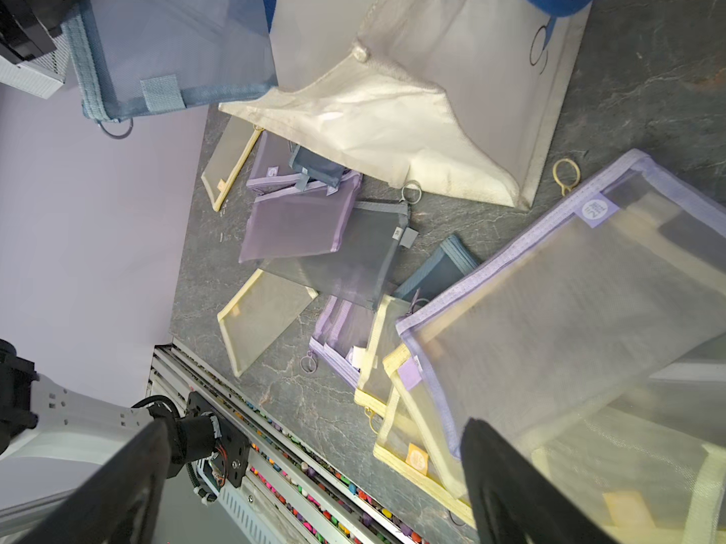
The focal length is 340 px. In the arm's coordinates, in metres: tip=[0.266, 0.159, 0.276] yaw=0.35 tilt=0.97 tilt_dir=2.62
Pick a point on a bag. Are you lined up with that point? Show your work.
Bag: pixel (639, 271)
Spot straight below the gripper: (535, 369)
Offset right in the image ≈ 0.074 m
Offset up in the image ≈ 0.069 m
Image right, in the arm's axes = (cos(yaw), sin(yaw)) = (cos(0.35), sin(0.35)) = (0.939, 0.343)
Image up, in the arm's axes = (-sin(yaw), cos(yaw)) = (-0.343, 0.939)
Move = offset right × image right + offset up × image up = 0.074 × (0.939, 0.343) + 0.069 × (-0.343, 0.939) = (0.046, 0.090) m
Target = tip + move = (0.266, 0.159) + (0.046, 0.090) = (0.312, 0.249) m
Distance to move = √(0.046² + 0.090²) = 0.101 m
Lined up (within 0.02 m)? 0.101 ≥ 0.02, so no
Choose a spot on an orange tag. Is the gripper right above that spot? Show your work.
Orange tag: pixel (417, 458)
Spot straight below the gripper: (535, 369)
Offset right in the image ≈ -0.100 m
Offset up in the image ≈ -0.081 m
Image right, in the arm's axes = (cos(yaw), sin(yaw)) = (cos(0.35), sin(0.35)) = (0.939, 0.343)
Image up, in the arm's axes = (-sin(yaw), cos(yaw)) = (-0.343, 0.939)
Move = offset right × image right + offset up × image up = -0.100 × (0.939, 0.343) + (-0.081) × (-0.343, 0.939) = (-0.066, -0.110) m
Target = tip + move = (0.266, 0.159) + (-0.066, -0.110) = (0.200, 0.049) m
Distance to move = √((-0.066)² + (-0.110)²) = 0.128 m
Lined up (within 0.02 m)? 0.128 ≥ 0.02, so no
